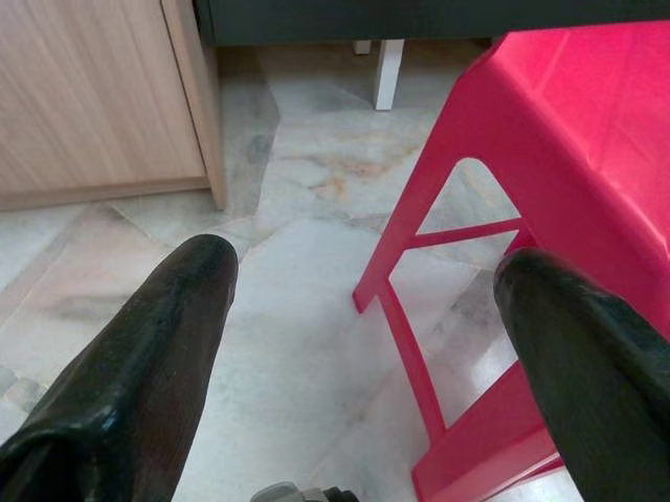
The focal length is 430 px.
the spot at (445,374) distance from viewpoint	631 millimeters
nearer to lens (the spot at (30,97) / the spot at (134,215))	The spot at (30,97)
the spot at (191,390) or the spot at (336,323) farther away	The spot at (336,323)
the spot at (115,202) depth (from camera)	783 millimeters
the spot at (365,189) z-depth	843 millimeters
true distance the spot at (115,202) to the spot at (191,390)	813 millimeters
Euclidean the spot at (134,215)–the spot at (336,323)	418 millimeters
